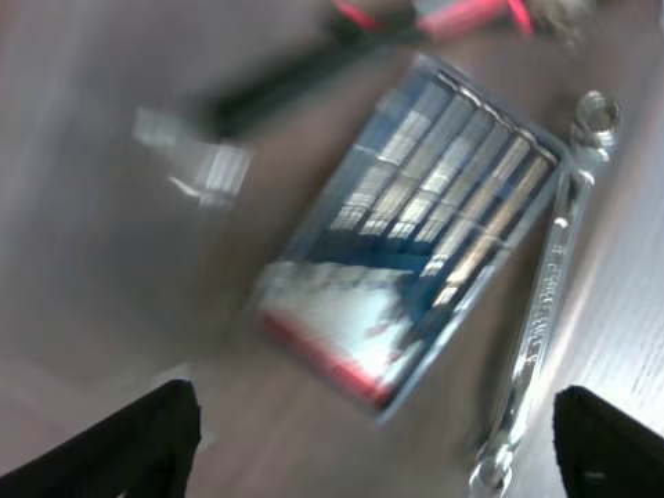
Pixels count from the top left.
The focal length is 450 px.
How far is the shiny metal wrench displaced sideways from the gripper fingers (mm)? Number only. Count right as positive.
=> 97
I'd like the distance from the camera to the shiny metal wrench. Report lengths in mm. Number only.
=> 196
